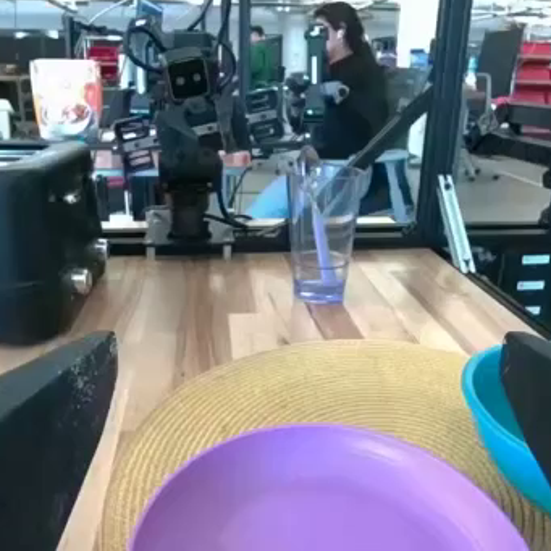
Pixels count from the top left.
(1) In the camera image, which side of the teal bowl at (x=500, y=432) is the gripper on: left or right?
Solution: left
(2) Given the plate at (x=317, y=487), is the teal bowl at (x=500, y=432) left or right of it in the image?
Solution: right
